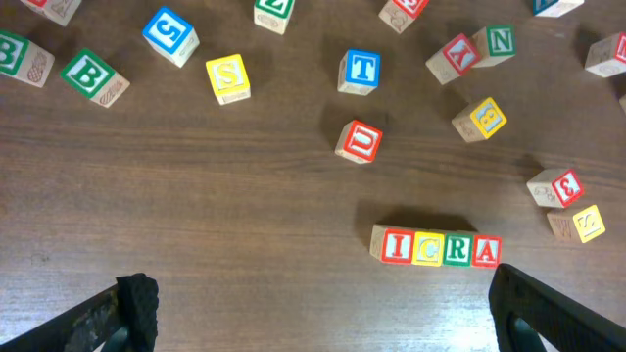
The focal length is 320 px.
* **true distance the surface at (561, 173) to the surface at (374, 18):** 25cm
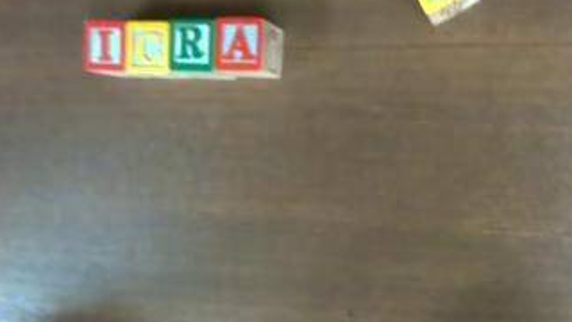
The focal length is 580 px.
* **true distance the surface at (499, 49) to the surface at (526, 203):** 9cm
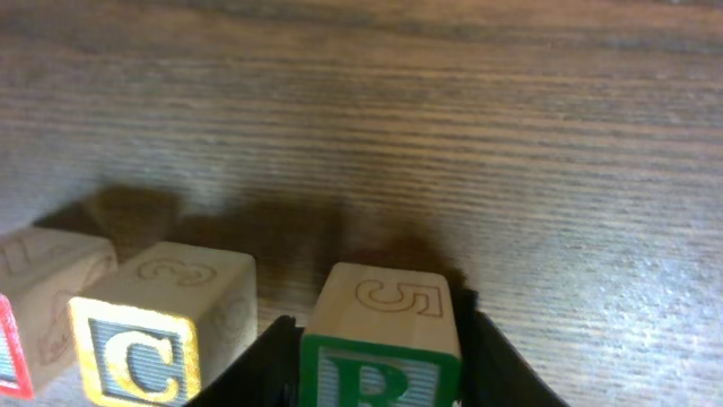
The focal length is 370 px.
* **true distance the surface at (343, 327) to the surface at (133, 129):** 8cm
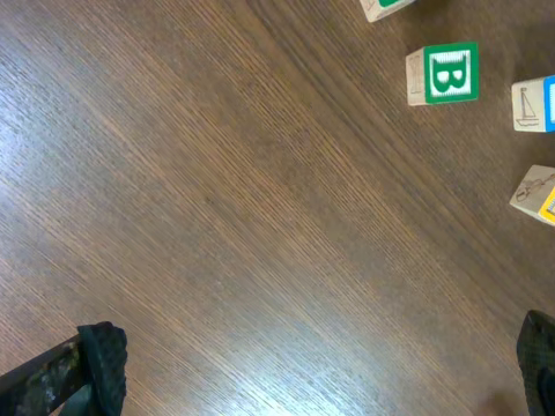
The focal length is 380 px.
* **true distance the surface at (404, 302) to the surface at (361, 201):** 8cm
